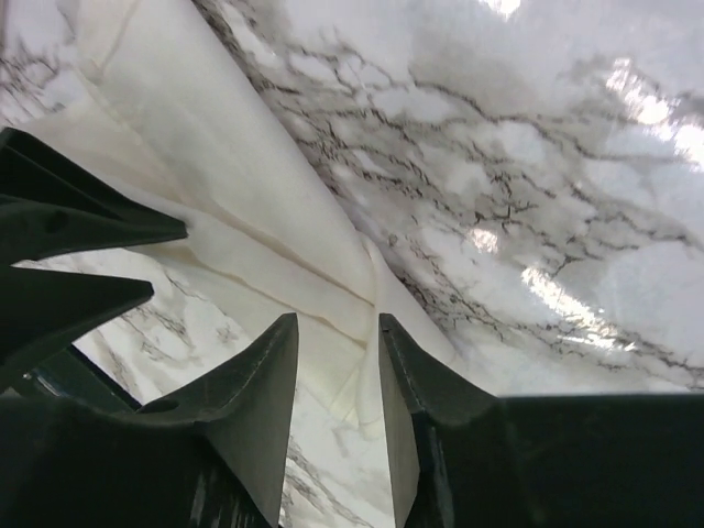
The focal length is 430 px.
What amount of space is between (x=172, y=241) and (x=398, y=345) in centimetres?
16.1

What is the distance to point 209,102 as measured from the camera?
20.5 cm

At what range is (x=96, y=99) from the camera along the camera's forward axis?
0.236 m

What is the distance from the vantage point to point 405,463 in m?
0.071

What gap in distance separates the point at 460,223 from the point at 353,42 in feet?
0.296

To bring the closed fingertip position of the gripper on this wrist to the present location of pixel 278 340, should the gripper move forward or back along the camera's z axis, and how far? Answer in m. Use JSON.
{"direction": "back", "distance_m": 0.033}

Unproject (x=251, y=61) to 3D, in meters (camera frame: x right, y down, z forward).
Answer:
(-0.049, -0.096, 0.202)

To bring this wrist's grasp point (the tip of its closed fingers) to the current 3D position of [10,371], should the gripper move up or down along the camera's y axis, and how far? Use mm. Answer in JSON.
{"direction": "down", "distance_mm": 19}

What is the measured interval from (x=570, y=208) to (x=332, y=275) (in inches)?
4.30

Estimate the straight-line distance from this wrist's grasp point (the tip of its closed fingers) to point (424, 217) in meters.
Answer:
0.076

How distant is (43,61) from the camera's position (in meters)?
0.252

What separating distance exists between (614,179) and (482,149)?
0.168 feet

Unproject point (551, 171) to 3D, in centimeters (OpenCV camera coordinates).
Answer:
(7.8, -3.8, 17.1)

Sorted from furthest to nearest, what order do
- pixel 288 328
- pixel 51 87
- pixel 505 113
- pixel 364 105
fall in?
pixel 51 87 → pixel 364 105 → pixel 505 113 → pixel 288 328

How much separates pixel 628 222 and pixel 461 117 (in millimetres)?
78

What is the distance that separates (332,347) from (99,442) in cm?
18.4

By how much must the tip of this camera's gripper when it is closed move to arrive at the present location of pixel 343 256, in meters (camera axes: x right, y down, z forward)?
(0.001, -0.024, 0.057)

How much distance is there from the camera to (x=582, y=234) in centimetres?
17.7

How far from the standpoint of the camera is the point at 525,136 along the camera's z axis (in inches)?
6.70

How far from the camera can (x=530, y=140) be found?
0.558ft

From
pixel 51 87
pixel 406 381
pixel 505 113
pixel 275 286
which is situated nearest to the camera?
pixel 406 381

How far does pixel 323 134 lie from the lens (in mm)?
203

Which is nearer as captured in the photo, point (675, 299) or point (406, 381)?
point (406, 381)

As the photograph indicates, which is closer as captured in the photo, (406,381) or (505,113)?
(406,381)

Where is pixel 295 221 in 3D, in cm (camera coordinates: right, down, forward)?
(-2.9, -2.1, 20.9)

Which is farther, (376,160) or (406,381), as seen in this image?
(376,160)

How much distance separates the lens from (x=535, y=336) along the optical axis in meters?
0.203
